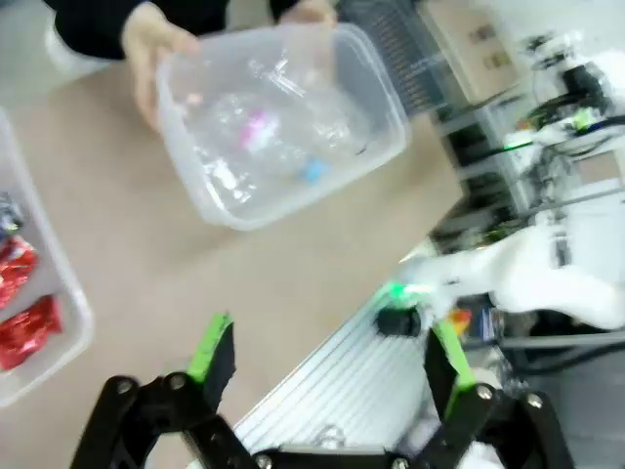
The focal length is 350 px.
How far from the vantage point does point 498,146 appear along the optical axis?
1561 millimetres

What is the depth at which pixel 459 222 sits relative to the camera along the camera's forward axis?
209.4 centimetres

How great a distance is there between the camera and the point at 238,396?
1.703 feet

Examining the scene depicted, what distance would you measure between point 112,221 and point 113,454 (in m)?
0.462

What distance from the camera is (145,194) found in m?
0.487

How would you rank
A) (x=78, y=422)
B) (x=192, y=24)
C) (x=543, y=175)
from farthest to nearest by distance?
(x=543, y=175), (x=192, y=24), (x=78, y=422)

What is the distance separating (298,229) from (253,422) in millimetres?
411

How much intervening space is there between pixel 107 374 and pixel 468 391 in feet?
1.584

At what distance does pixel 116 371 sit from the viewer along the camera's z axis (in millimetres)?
421

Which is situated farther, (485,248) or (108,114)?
(485,248)

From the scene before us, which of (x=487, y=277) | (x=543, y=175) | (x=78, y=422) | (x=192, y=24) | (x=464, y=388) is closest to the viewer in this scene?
(x=464, y=388)

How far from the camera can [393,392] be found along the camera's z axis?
0.907 m

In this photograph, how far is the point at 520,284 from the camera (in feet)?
2.114

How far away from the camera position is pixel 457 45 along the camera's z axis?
1.552 m

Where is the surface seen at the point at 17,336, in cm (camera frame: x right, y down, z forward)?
(-36.9, 12.1, 32.0)

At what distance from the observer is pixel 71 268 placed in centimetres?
41.1

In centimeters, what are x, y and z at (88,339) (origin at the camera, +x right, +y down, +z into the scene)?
(-30.9, 13.8, 40.7)

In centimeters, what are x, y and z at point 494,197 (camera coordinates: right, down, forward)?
(108.1, -24.8, 190.4)

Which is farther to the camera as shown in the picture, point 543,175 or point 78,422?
point 543,175

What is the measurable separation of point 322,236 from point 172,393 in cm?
57.2

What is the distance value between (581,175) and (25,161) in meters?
2.532

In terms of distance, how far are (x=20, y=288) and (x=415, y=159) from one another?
86.7 cm
